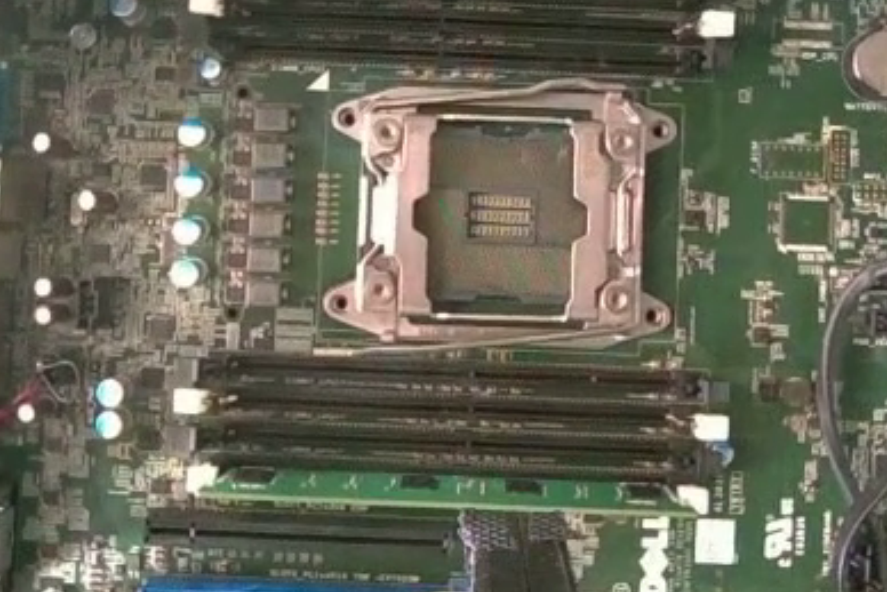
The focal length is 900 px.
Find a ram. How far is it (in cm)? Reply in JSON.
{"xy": [433, 490], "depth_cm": 25.2}
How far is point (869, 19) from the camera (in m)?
0.277
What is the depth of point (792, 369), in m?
0.274
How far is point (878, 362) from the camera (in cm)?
27.3
